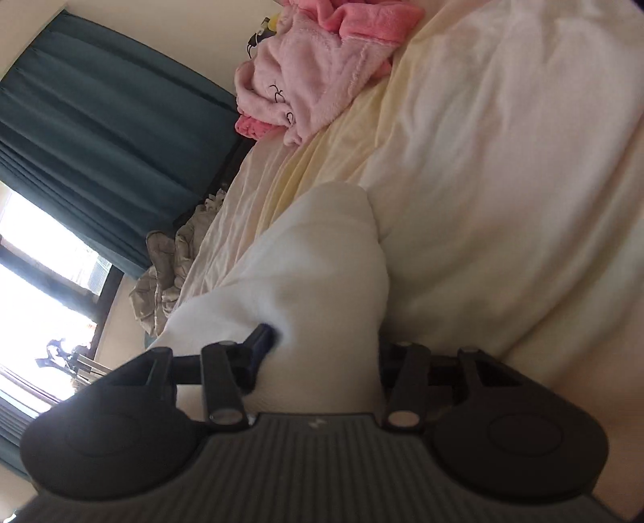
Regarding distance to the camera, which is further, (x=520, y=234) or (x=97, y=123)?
(x=97, y=123)

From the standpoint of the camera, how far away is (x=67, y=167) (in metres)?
1.191

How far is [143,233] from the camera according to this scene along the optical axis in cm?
143.3

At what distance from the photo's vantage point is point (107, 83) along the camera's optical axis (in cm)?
125.1

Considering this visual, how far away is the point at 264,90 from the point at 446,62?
0.440 metres

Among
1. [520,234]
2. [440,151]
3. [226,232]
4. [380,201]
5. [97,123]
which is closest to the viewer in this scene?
[520,234]

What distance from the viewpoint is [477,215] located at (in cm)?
11.8

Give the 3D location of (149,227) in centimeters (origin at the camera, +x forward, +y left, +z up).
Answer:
(145.5, 90.4, 17.3)

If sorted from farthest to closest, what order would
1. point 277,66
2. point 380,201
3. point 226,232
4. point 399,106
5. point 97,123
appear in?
point 97,123, point 226,232, point 277,66, point 399,106, point 380,201

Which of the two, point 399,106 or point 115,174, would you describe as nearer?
point 399,106

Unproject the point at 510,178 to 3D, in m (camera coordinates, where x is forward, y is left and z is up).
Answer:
(0.104, -0.082, 0.034)

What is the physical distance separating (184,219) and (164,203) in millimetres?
178

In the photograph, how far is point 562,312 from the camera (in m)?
0.071

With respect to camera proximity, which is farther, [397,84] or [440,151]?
[397,84]

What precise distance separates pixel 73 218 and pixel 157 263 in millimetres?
682

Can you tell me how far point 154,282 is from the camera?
4.219 ft

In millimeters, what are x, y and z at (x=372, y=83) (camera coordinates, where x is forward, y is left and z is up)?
(285, -63, 191)

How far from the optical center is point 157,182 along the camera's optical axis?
145.7 centimetres

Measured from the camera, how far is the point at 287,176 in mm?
374

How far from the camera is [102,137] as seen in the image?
4.164 ft

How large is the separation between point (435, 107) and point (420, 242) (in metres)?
0.100

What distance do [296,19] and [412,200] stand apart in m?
0.343

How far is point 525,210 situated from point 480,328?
1.91 inches
